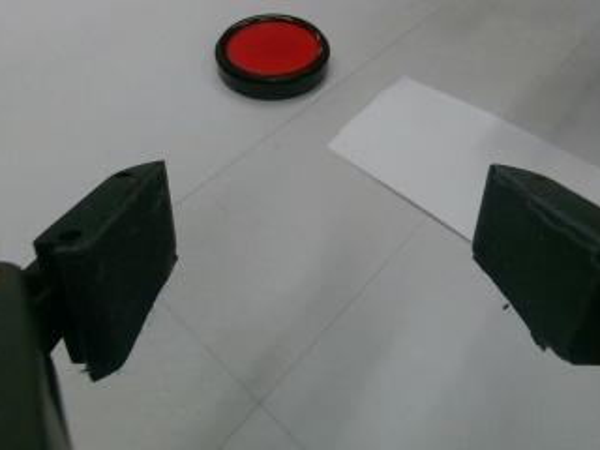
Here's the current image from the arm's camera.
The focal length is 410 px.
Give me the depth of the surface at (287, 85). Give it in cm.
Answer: ~22.8 cm
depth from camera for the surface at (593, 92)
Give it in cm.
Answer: ~24.5 cm
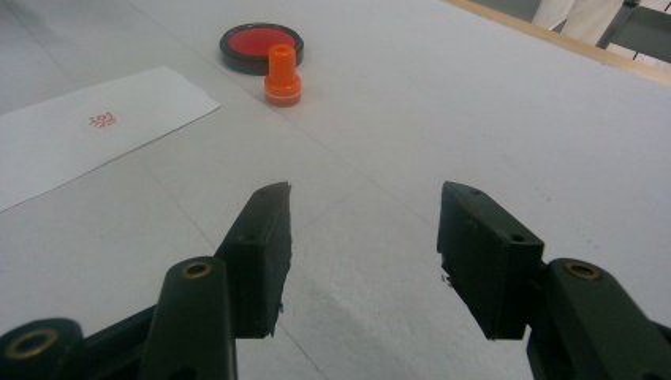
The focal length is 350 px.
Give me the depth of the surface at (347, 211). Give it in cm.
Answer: ~18.7 cm
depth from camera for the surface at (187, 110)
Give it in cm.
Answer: ~23.7 cm
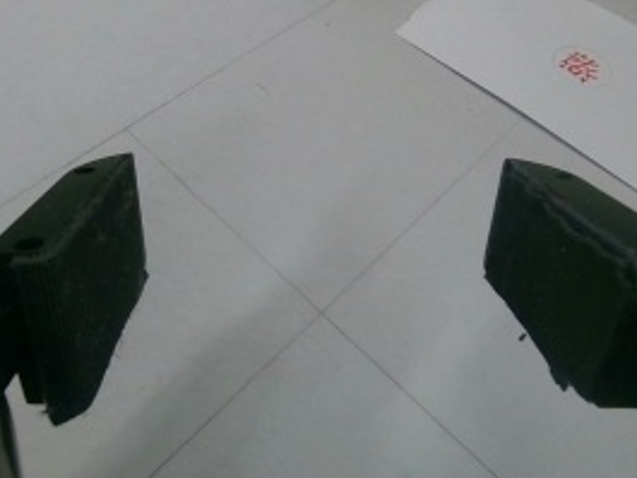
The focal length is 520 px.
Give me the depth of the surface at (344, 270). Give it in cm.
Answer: ~15.8 cm
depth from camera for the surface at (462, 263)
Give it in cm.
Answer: ~16.5 cm
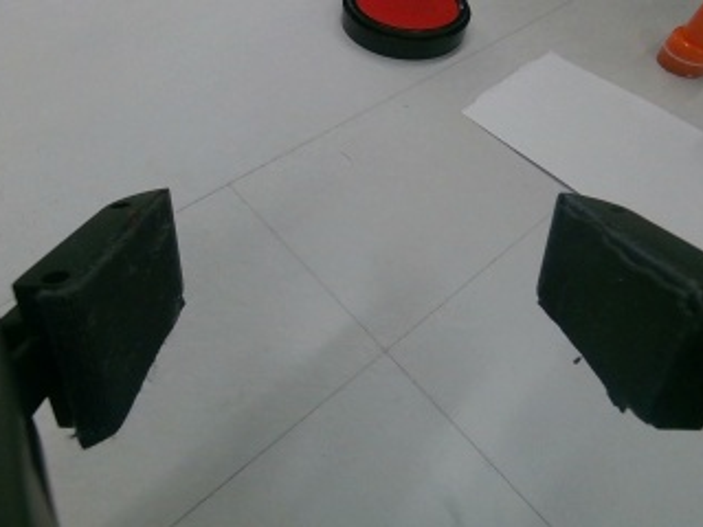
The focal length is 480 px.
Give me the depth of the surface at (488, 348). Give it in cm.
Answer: ~16.3 cm
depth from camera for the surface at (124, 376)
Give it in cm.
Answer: ~7.8 cm
